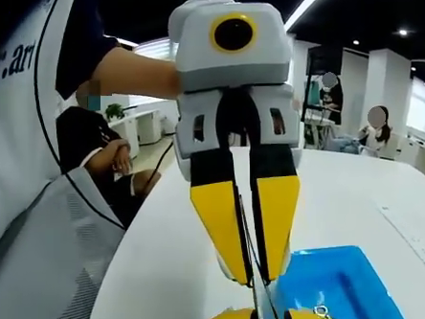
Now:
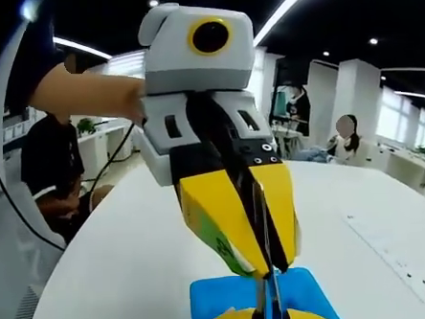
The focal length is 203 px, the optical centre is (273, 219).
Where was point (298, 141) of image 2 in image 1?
[330, 129]
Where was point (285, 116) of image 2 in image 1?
[319, 105]
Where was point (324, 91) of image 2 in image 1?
[355, 80]
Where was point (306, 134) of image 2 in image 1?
[338, 123]
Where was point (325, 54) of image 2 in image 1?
[355, 42]
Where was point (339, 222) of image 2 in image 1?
[375, 212]
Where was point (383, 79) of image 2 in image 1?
[413, 70]
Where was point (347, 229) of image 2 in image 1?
[382, 219]
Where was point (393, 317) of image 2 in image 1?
[417, 293]
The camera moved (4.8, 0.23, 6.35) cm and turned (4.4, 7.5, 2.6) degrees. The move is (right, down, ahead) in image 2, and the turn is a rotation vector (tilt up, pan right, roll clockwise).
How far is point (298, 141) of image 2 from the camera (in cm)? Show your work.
In image 1: (330, 129)
Lens distortion: too large to triangulate
Depth by eye ~ 226.4 cm
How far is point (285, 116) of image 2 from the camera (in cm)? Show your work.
In image 1: (319, 105)
Lens distortion: too large to triangulate
Depth by eye ~ 171.9 cm
